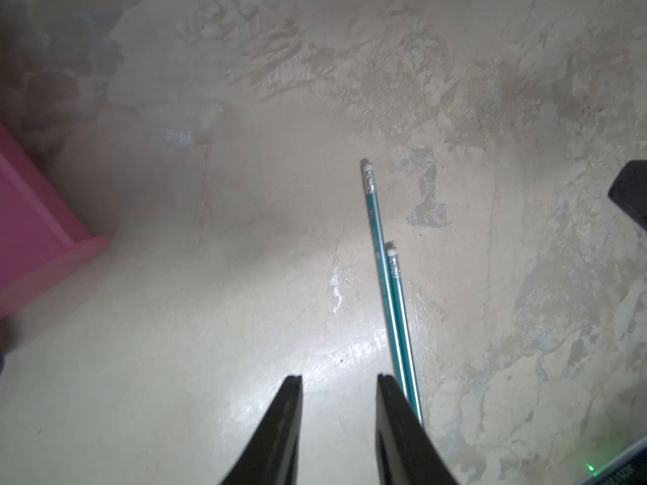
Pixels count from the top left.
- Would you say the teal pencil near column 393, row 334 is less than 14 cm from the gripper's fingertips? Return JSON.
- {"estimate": true}
